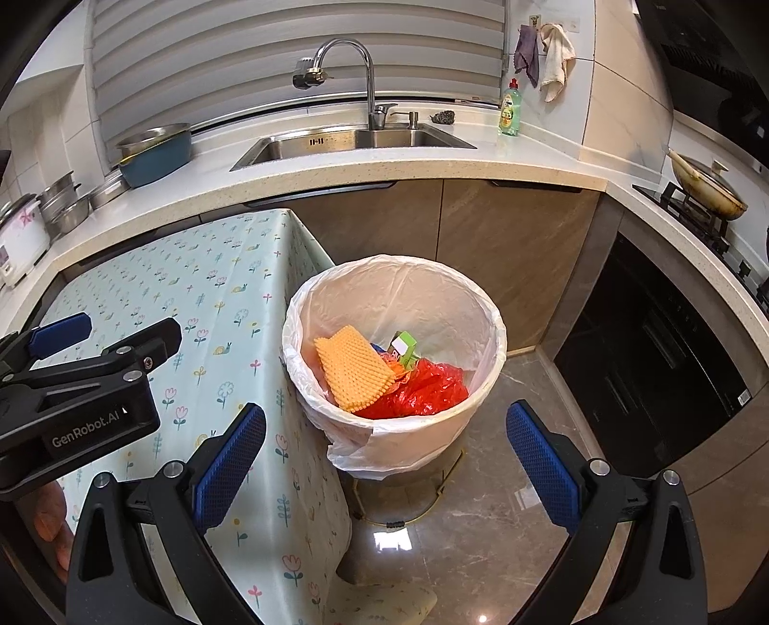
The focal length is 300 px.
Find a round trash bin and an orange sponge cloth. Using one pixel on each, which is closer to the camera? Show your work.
Round trash bin: pixel (383, 296), depth ≈ 43.8 cm
Orange sponge cloth: pixel (359, 376), depth ≈ 30.8 cm
Comparison: 30.8 < 43.8
Closer to the camera: orange sponge cloth
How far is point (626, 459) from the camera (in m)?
0.65
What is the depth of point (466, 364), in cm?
40.0
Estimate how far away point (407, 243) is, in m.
0.65
